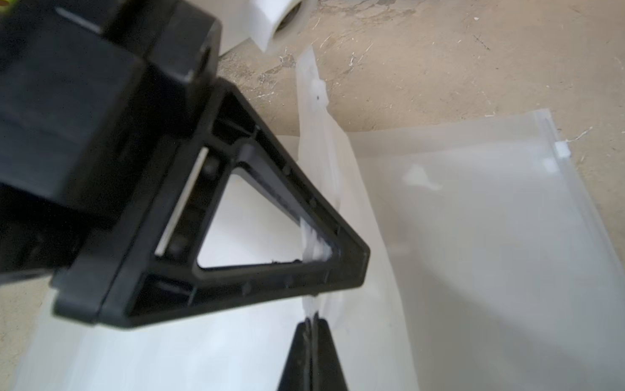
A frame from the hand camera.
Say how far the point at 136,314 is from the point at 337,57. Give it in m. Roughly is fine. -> approximately 0.33 m
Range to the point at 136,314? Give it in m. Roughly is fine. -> approximately 0.07 m
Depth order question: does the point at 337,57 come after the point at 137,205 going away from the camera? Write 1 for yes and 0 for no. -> 1
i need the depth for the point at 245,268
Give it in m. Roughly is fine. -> approximately 0.09 m
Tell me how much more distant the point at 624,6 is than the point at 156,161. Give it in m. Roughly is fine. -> approximately 0.22 m
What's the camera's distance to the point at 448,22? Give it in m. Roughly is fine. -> approximately 0.33 m
